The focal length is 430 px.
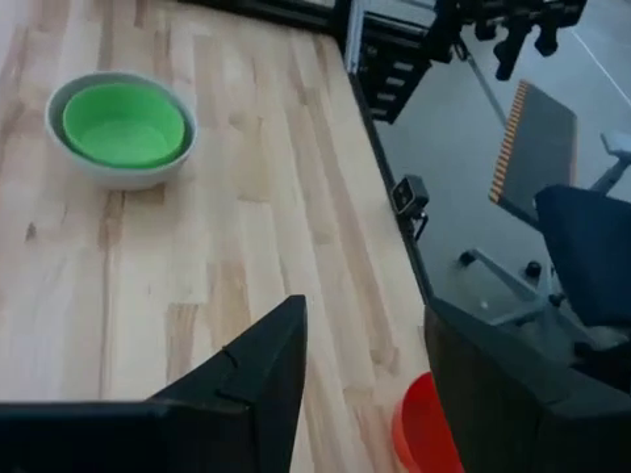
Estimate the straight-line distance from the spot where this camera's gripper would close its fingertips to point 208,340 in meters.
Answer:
0.341

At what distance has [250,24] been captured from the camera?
2.446 feet

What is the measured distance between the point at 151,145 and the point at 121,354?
0.823ft

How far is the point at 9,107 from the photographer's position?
18.22 inches

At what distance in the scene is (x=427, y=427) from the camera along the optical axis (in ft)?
1.459

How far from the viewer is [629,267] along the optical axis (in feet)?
3.615

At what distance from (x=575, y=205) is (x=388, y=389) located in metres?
0.975

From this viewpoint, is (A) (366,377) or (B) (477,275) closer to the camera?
(A) (366,377)

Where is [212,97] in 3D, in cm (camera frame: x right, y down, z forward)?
(-13.7, -18.4, 57.2)

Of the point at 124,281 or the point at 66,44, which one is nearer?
the point at 124,281

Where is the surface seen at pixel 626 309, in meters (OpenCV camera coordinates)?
(0.772, 0.181, 1.021)

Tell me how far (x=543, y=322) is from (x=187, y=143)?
1.534 metres

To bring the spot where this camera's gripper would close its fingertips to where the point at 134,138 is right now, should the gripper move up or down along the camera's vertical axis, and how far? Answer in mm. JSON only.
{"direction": "up", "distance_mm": 136}

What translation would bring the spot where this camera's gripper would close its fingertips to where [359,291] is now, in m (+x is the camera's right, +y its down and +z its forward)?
(0.039, 0.045, 0.396)

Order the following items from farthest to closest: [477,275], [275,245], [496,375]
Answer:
[477,275], [275,245], [496,375]

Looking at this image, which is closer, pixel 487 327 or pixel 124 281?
pixel 487 327

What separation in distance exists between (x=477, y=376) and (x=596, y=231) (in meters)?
1.281

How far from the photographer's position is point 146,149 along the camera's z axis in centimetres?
50.5

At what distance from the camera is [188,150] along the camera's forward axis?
467 millimetres

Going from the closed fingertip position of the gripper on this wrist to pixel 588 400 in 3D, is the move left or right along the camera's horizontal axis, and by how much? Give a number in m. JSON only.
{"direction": "right", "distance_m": 0.025}

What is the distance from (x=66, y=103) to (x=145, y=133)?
3.46 inches

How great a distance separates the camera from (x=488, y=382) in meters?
0.072

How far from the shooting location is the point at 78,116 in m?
0.475

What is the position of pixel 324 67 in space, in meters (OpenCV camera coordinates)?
(0.015, -0.280, 0.707)

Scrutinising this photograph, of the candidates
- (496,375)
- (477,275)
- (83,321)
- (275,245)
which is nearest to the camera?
(496,375)

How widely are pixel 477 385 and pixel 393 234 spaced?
496mm

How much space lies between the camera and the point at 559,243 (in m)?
1.110
